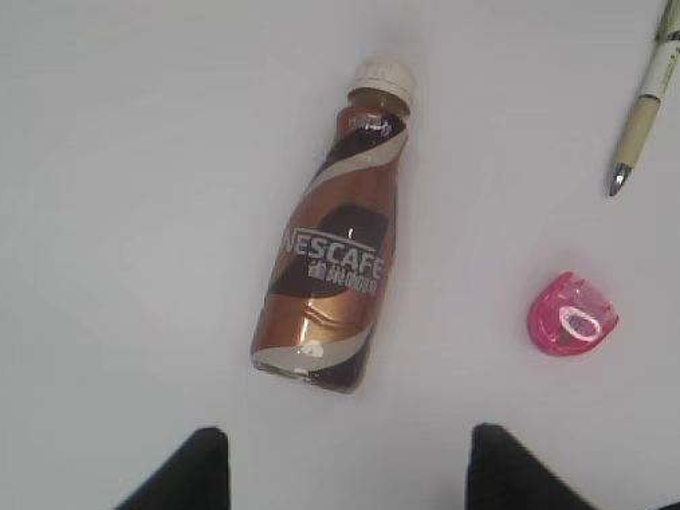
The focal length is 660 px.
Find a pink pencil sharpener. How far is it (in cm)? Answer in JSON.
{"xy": [572, 314], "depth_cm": 33.2}
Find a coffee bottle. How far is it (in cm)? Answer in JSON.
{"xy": [334, 269], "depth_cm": 30.1}
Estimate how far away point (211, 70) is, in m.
0.37
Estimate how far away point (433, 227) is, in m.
0.36
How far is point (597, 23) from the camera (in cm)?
36.1
